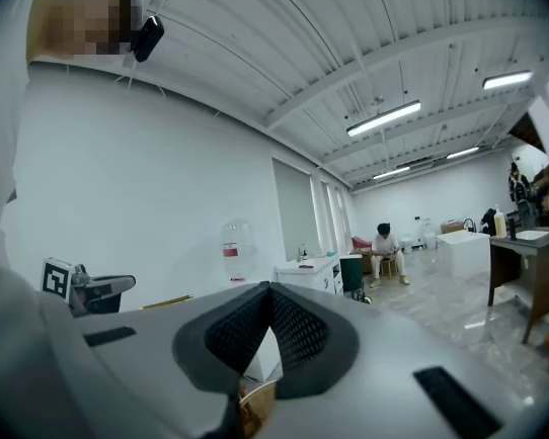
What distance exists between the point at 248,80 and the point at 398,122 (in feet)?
10.313

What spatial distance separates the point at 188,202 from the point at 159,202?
267mm

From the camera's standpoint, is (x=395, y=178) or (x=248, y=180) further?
(x=395, y=178)

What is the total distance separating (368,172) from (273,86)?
4337mm

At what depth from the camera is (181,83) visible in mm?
1170

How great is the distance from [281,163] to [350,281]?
2.692 metres

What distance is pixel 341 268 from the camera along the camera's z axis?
8.598 ft

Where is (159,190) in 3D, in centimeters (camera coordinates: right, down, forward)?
(-98.8, -23.7, 111.7)

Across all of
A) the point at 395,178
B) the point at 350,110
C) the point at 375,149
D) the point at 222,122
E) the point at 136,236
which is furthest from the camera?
the point at 395,178

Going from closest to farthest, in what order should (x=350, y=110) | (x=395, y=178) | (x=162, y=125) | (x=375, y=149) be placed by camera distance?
(x=162, y=125) < (x=350, y=110) < (x=375, y=149) < (x=395, y=178)

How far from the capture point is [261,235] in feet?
6.320

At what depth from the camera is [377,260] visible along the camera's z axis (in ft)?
9.041

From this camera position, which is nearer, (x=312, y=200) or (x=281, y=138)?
(x=281, y=138)

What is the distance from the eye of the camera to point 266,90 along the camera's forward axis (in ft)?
5.503

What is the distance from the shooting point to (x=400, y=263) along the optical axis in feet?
8.221

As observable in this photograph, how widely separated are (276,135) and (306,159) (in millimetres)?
1476

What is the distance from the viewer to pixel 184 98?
1.397 metres

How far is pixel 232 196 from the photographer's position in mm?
1707

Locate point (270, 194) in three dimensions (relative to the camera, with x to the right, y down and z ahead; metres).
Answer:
(-0.052, -0.367, 2.239)

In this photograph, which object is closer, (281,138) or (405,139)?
(281,138)

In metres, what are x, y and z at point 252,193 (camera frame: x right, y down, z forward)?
(-0.283, -0.336, 1.961)

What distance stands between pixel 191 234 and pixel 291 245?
1.737 metres

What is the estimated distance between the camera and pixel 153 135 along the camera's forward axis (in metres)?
1.106
